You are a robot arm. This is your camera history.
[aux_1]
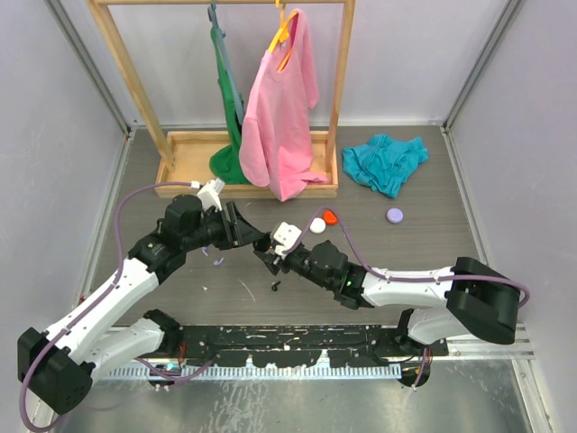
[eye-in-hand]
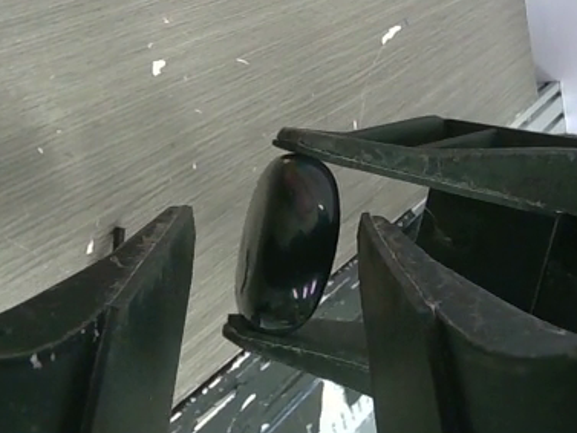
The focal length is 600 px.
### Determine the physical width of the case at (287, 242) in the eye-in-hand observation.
about 25 millimetres

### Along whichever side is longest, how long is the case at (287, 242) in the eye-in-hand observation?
about 47 millimetres

